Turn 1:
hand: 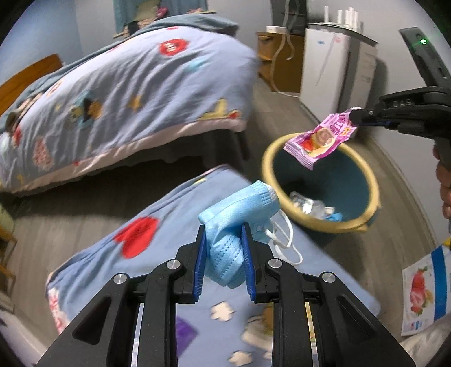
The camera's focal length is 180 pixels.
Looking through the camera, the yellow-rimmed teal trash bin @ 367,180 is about 30 centimeters away.
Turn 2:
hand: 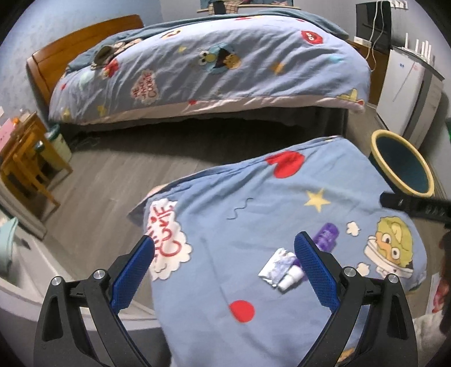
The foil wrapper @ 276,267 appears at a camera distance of 23 centimeters.
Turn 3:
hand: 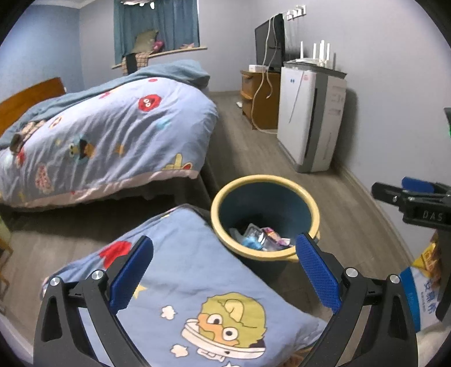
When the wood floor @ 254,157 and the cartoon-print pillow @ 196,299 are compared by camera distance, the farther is the wood floor.
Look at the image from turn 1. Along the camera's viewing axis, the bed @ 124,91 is 37 centimeters out.
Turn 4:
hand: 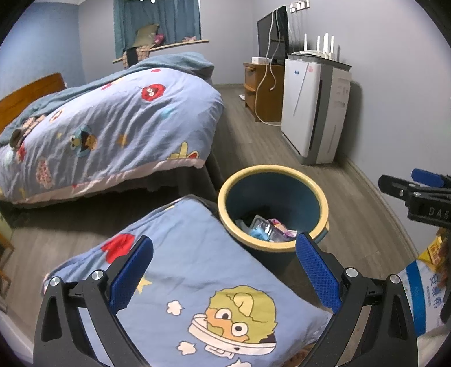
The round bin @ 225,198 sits 41 centimeters from the camera.
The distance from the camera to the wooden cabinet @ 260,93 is 126 centimeters.
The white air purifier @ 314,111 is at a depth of 74 centimeters.
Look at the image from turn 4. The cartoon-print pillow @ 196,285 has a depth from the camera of 28 centimeters.
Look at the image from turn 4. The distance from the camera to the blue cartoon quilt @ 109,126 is 47 centimeters.
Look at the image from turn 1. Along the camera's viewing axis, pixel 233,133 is 49 centimeters out.
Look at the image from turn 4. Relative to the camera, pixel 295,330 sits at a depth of 20 centimeters.
